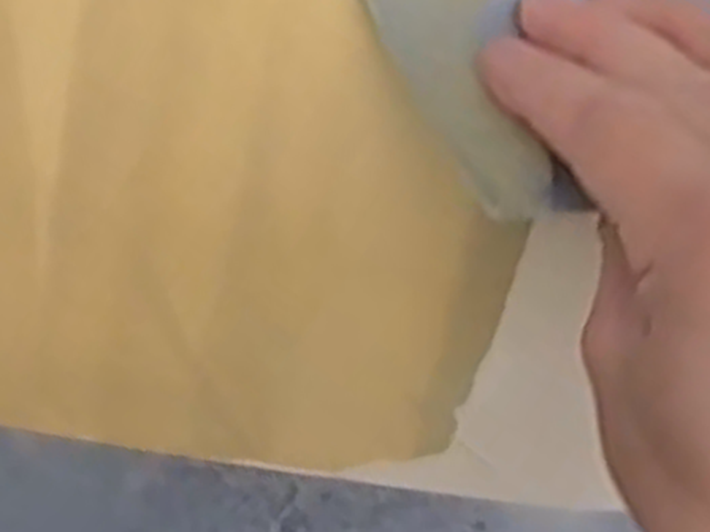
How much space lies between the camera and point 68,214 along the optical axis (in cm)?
31.4

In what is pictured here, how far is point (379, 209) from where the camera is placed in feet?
1.050

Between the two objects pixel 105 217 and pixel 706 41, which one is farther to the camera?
pixel 105 217

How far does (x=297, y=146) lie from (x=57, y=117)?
2.56 inches

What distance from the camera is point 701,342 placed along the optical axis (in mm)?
224

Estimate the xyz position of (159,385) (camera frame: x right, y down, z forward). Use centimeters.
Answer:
(-6.2, 3.8, 35.5)

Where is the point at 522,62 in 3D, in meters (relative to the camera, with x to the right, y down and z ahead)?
(0.036, -0.046, 0.271)

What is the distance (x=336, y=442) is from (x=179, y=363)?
0.191 feet

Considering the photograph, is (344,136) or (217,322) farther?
(217,322)

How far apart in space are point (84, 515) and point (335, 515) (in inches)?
9.49

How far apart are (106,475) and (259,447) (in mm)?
759

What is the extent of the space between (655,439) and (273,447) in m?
0.157

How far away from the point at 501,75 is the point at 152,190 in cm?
9.9

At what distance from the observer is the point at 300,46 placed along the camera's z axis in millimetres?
296

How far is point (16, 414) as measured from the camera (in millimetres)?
361

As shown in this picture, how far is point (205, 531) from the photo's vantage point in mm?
1060

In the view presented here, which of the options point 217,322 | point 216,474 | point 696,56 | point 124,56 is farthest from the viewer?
point 216,474

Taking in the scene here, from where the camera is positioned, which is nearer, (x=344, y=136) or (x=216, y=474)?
(x=344, y=136)

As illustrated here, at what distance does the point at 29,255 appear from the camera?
12.62 inches

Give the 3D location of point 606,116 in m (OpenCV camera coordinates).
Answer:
(0.049, -0.030, 0.247)

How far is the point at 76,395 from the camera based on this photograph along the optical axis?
1.167ft

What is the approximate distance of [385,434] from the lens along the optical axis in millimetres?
369

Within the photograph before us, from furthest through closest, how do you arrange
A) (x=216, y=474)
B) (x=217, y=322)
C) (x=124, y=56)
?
(x=216, y=474) > (x=217, y=322) > (x=124, y=56)
